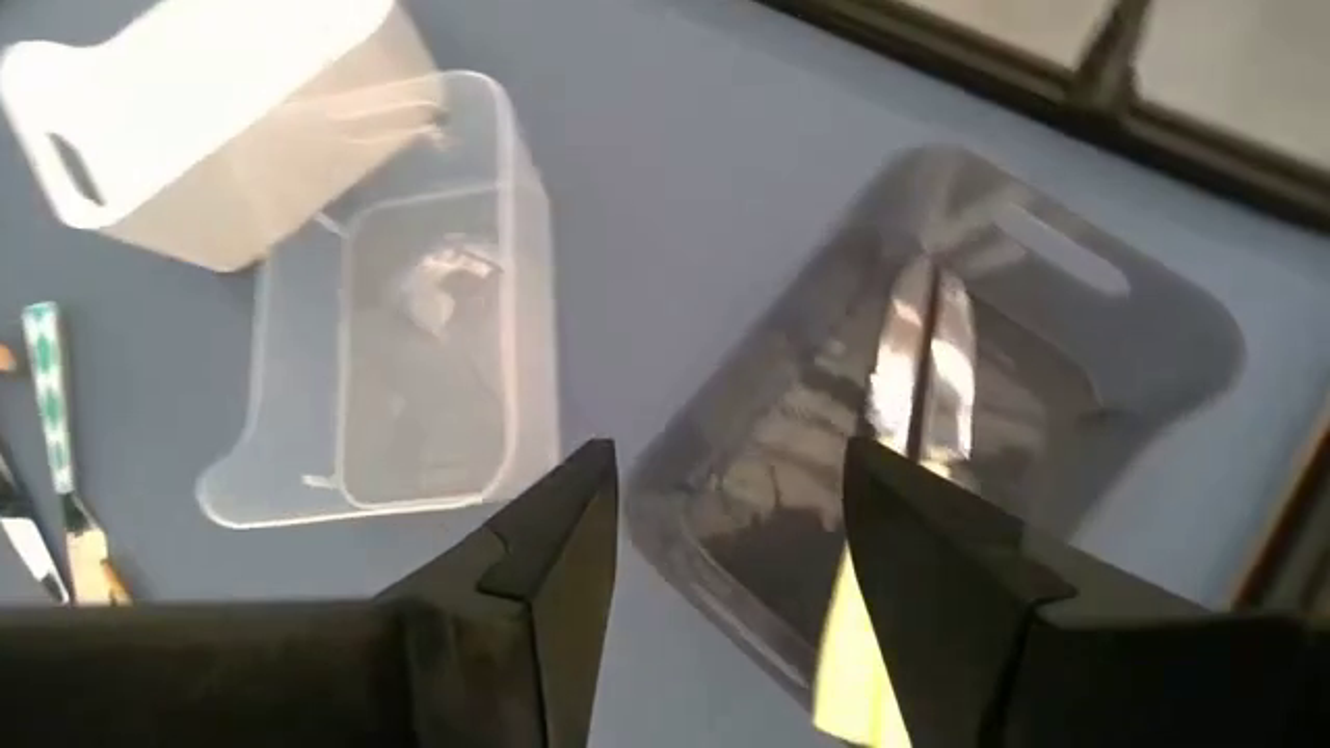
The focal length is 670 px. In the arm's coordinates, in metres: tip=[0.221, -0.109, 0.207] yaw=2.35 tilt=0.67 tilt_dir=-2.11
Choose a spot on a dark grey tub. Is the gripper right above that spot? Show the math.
Dark grey tub: pixel (1040, 379)
Going straight down, the gripper lands at: (773, 545)
Error right in the picture ≈ 0.126 m
Error up in the picture ≈ 0.074 m
Picture right, in the arm's axes = (cos(yaw), sin(yaw)) = (cos(2.35), sin(2.35)) = (-0.703, 0.711)
Picture up, in the arm's axes = (-sin(yaw), cos(yaw)) = (-0.711, -0.703)
Move = error right × picture right + error up × picture up = 0.126 × (-0.703, 0.711) + 0.074 × (-0.711, -0.703) = (-0.141, 0.038) m
Goal = tip + move = (0.221, -0.109) + (-0.141, 0.038) = (0.080, -0.071) m
Distance to move = √((-0.141)² + 0.038²) = 0.146 m
Lined up (within 0.02 m)? 0.146 ≥ 0.02, so no
